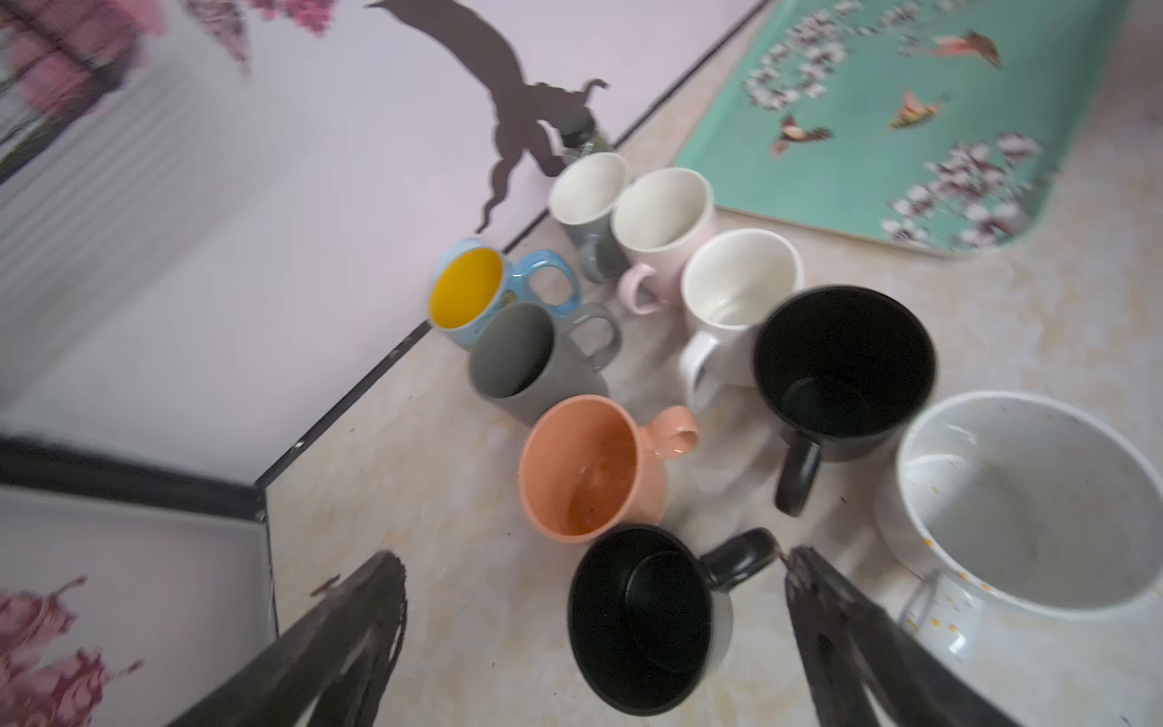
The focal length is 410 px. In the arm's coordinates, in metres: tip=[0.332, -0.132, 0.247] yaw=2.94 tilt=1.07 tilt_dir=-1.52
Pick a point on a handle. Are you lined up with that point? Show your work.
Handle: at (748, 551)
Spot straight below the gripper: (703, 597)
Error right in the image ≈ 0.025 m
Error up in the image ≈ 0.021 m
Image right, in the arm's axes = (cos(yaw), sin(yaw)) = (cos(2.94), sin(2.94)) = (-0.980, 0.200)
Image up, in the arm's axes = (-sin(yaw), cos(yaw)) = (-0.200, -0.980)
Move = error right × image right + error up × image up = 0.025 × (-0.980, 0.200) + 0.021 × (-0.200, -0.980) = (-0.029, -0.016) m
Goal = tip + move = (0.332, -0.132) + (-0.029, -0.016) = (0.303, -0.148) m
Distance to move = √((-0.029)² + (-0.016)²) = 0.033 m
Lined up (within 0.02 m)? 0.033 ≥ 0.02, so no
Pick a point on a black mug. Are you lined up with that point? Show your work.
Black mug: at (845, 354)
Spot straight below the gripper: (703, 597)
Error right in the image ≈ 0.110 m
Error up in the image ≈ 0.133 m
Image right, in the arm's axes = (cos(yaw), sin(yaw)) = (cos(2.94), sin(2.94)) = (-0.980, 0.200)
Image up, in the arm's axes = (-sin(yaw), cos(yaw)) = (-0.200, -0.980)
Move = error right × image right + error up × image up = 0.110 × (-0.980, 0.200) + 0.133 × (-0.200, -0.980) = (-0.134, -0.108) m
Goal = tip + move = (0.332, -0.132) + (-0.134, -0.108) = (0.198, -0.240) m
Distance to move = √((-0.134)² + (-0.108)²) = 0.172 m
Lined up (within 0.02 m)? 0.172 ≥ 0.02, so no
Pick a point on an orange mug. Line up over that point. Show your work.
Orange mug: at (591, 473)
Spot straight below the gripper: (703, 597)
Error right in the image ≈ -0.092 m
Error up in the image ≈ 0.088 m
Image right, in the arm's axes = (cos(yaw), sin(yaw)) = (cos(2.94), sin(2.94)) = (-0.980, 0.200)
Image up, in the arm's axes = (-sin(yaw), cos(yaw)) = (-0.200, -0.980)
Move = error right × image right + error up × image up = -0.092 × (-0.980, 0.200) + 0.088 × (-0.200, -0.980) = (0.073, -0.105) m
Goal = tip + move = (0.332, -0.132) + (0.073, -0.105) = (0.405, -0.237) m
Distance to move = √(0.073² + (-0.105)²) = 0.128 m
Lined up before moving (within 0.02 m)? 0.128 ≥ 0.02, so no
